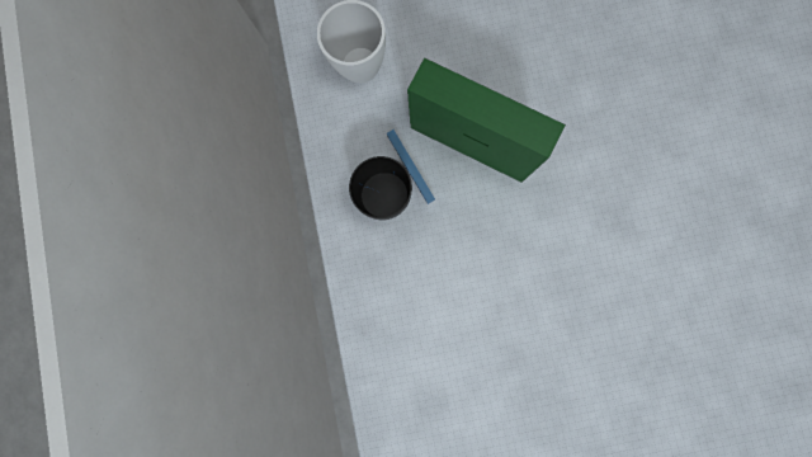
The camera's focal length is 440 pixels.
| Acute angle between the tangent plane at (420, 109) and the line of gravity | 0 degrees |
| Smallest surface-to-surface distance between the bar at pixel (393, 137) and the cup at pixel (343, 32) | 8.3cm |
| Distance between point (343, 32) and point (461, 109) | 24.7cm |
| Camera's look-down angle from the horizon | 84 degrees |
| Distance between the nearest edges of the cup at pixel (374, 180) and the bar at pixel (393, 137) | 1.1cm |
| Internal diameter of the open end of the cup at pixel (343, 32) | 8.4cm |
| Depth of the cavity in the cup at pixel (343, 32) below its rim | 9.0cm |
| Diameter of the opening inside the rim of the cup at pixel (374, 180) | 8.2cm |
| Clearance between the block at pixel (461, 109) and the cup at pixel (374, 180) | 6.8cm |
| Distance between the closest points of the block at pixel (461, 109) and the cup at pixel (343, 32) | 6.9cm |
